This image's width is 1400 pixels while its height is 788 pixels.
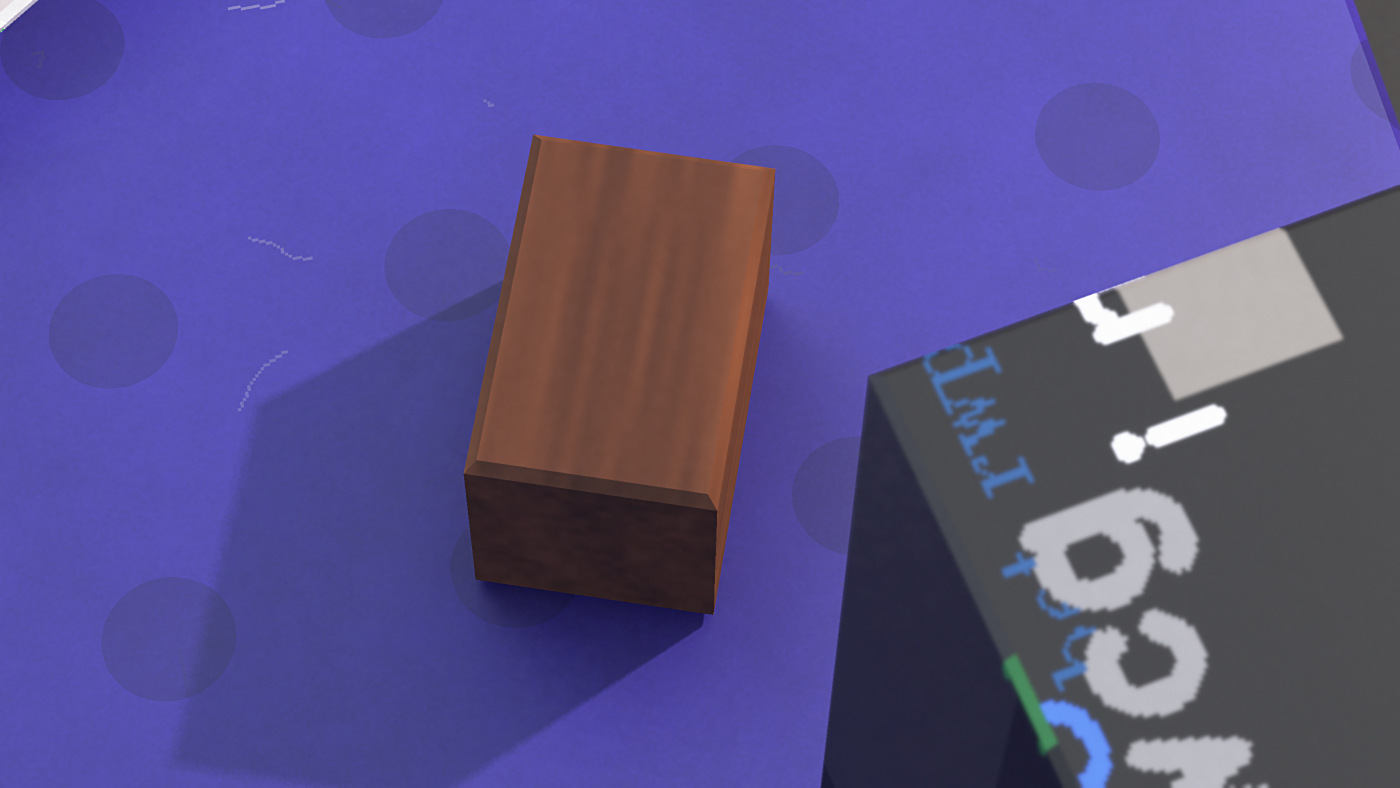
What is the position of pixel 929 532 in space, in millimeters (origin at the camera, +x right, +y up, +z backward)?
(16, -10, -257)

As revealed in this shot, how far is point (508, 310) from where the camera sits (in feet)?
1.560

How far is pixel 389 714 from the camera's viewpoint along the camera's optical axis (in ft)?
1.608

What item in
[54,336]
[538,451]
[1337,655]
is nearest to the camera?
[1337,655]

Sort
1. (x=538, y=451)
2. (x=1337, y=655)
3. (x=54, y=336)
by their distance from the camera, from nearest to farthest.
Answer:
(x=1337, y=655), (x=538, y=451), (x=54, y=336)

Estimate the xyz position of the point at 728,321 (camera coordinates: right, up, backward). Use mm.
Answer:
(4, 10, -475)

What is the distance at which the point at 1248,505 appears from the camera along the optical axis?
0.830 feet

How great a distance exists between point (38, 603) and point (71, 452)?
2.3 centimetres

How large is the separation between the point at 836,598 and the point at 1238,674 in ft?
0.826

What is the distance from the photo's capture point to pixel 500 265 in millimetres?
521

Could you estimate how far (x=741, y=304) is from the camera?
477mm

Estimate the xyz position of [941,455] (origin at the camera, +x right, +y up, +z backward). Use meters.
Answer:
(0.017, -0.004, -0.255)

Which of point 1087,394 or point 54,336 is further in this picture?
point 54,336

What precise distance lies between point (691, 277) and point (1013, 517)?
0.228m

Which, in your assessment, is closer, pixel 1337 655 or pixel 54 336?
pixel 1337 655

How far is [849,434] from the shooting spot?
510mm

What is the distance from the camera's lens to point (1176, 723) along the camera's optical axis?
0.246m

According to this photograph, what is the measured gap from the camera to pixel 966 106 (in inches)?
21.01

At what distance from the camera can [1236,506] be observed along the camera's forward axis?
0.830ft

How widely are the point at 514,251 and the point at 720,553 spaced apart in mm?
50

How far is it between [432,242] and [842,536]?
0.244 ft

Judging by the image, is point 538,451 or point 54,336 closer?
point 538,451

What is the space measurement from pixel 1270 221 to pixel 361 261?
13.2cm
